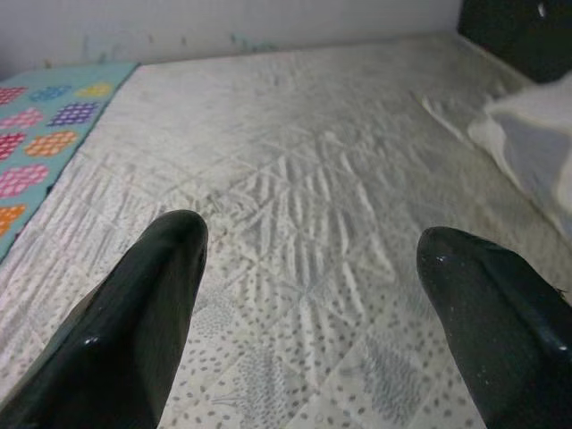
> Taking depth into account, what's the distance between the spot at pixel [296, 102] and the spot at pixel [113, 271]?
104.4 centimeters
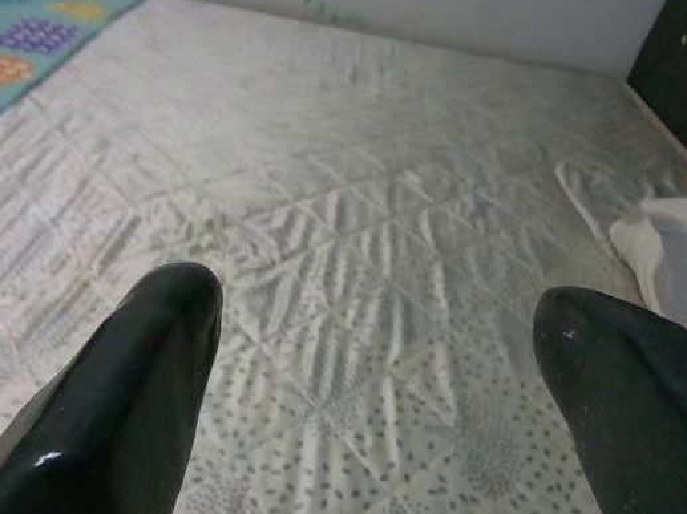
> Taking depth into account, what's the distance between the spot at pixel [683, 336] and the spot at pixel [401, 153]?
89.6 centimeters
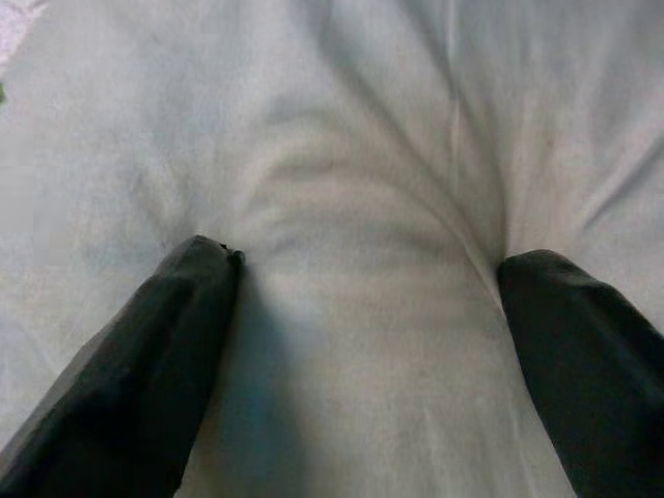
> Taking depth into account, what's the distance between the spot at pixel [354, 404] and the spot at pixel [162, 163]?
6.8 centimeters
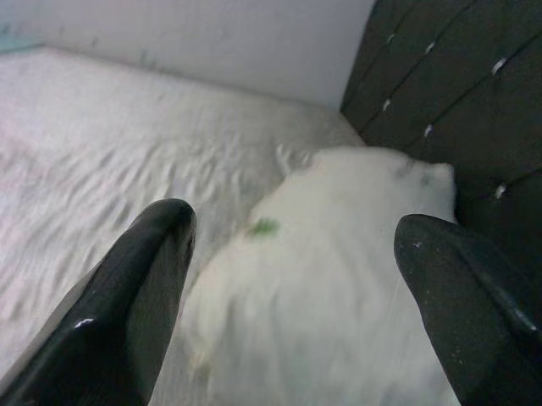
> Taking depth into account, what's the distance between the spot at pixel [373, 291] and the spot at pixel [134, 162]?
60.8 centimeters
